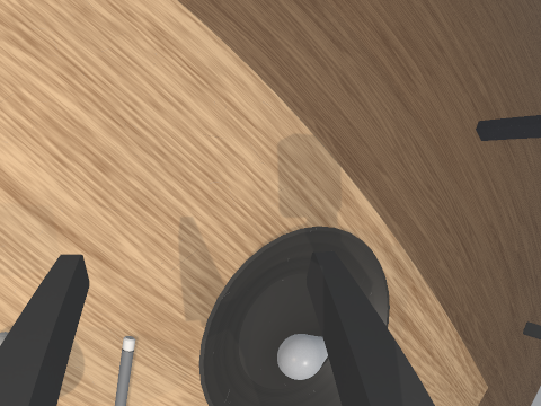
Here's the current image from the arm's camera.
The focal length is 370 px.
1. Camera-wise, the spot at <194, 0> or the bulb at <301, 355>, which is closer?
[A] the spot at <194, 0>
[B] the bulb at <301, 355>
B
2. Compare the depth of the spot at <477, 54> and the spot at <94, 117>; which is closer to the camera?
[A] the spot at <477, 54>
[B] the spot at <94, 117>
B
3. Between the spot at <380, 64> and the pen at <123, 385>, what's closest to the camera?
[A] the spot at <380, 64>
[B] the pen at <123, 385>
B
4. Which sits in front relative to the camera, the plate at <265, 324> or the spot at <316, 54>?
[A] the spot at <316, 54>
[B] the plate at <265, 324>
B
